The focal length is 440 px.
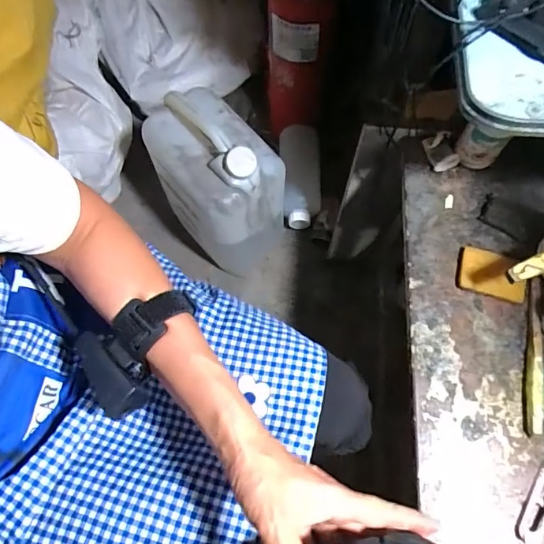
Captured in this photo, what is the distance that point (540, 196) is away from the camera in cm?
52.6

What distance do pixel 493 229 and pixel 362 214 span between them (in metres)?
0.258

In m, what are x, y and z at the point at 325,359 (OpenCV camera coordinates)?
(0.049, 0.081, 0.411)

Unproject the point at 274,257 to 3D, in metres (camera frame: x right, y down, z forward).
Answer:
(0.006, -0.030, 0.925)

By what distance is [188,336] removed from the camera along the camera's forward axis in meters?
0.325

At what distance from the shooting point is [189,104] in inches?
26.69

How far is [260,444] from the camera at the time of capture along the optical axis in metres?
0.295

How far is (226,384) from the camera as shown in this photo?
31.4 cm

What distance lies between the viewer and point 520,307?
19.32 inches

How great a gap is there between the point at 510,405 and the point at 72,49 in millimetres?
948

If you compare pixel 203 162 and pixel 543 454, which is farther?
pixel 203 162

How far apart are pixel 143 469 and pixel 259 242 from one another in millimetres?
597

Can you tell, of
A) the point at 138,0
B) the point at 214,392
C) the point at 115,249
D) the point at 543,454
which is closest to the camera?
the point at 214,392

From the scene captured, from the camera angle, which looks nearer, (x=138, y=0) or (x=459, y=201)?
(x=459, y=201)

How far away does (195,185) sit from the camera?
67.8 centimetres

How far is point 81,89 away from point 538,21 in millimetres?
790

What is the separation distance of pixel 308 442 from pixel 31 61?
0.610 metres

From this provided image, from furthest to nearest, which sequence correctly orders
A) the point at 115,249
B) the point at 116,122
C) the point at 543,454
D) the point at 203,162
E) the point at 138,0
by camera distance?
the point at 138,0
the point at 116,122
the point at 203,162
the point at 543,454
the point at 115,249

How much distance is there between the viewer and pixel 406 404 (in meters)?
0.776

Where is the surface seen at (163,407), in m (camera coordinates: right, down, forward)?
(-0.101, 0.126, 0.413)

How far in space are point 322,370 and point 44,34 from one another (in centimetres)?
58.1

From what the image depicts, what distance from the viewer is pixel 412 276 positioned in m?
0.504

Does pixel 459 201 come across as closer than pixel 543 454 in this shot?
No
